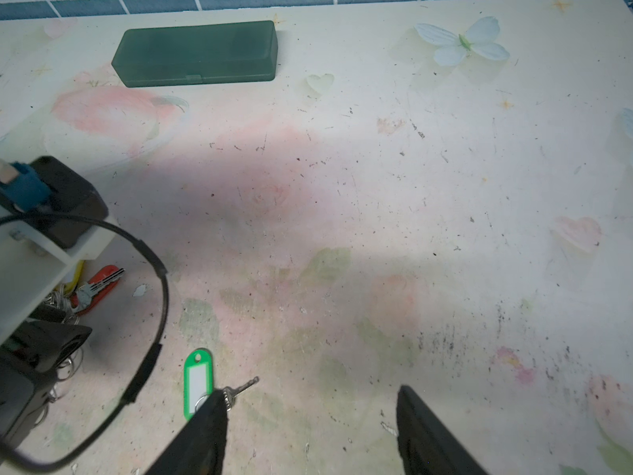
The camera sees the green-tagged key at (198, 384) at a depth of 19.9 centimetres.
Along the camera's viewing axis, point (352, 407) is 19.1 centimetres out.
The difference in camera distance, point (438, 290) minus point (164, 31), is -11.8 centimetres.
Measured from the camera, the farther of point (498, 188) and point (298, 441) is point (498, 188).
